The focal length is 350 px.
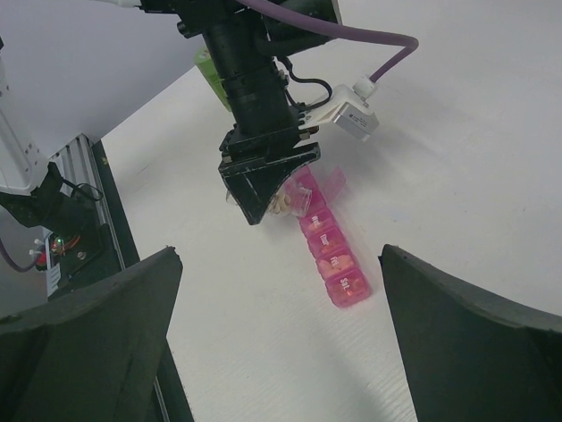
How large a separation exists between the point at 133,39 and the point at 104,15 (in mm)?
67

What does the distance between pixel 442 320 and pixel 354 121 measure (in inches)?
10.14

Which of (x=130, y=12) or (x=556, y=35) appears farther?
(x=130, y=12)

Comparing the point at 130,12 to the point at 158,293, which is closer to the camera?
the point at 158,293

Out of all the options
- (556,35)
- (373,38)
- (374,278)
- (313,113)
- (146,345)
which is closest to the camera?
(146,345)

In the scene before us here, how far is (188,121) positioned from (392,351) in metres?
0.541

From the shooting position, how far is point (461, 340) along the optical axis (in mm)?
84

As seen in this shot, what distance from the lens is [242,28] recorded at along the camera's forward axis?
28.1 centimetres

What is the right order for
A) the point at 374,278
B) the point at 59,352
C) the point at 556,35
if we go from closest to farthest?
the point at 59,352, the point at 374,278, the point at 556,35

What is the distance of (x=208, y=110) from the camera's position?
66.2 centimetres

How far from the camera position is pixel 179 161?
2.000ft

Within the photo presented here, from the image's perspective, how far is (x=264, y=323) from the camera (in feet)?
1.251

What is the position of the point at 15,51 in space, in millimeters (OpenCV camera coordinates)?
(-513, -308, 676)

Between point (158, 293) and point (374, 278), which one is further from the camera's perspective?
point (374, 278)

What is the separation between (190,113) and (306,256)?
41.8 cm

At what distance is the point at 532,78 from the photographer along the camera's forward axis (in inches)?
16.22

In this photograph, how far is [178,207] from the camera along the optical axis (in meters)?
0.544

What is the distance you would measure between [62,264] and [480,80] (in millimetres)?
671

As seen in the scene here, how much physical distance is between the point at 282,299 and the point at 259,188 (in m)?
0.129

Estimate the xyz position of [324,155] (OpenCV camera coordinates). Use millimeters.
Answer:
(60, -77, 479)

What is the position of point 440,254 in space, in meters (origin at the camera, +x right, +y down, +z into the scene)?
(0.159, 0.043, 0.345)

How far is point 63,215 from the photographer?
1.846 ft

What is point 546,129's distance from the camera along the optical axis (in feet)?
1.214
